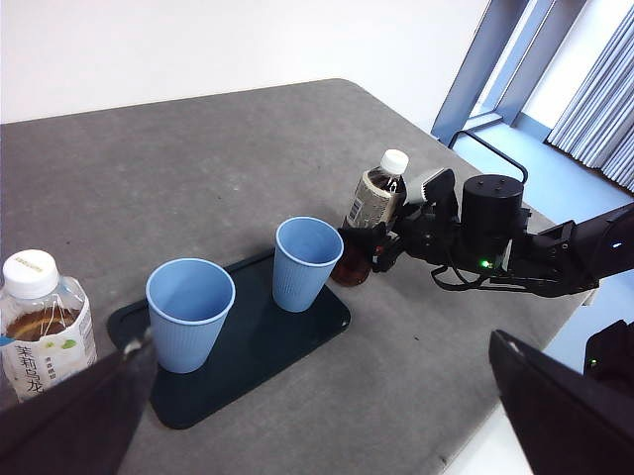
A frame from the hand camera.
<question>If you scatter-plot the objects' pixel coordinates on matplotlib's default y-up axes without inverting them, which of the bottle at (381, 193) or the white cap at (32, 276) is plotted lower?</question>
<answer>The bottle</answer>
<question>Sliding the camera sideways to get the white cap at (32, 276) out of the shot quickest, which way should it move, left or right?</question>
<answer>Right</answer>
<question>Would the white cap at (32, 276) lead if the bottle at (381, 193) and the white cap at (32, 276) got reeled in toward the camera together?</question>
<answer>Yes</answer>
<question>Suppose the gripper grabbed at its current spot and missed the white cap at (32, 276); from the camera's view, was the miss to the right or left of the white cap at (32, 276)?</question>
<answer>Right</answer>
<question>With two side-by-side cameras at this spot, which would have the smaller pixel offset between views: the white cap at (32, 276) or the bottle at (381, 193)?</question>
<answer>The bottle</answer>
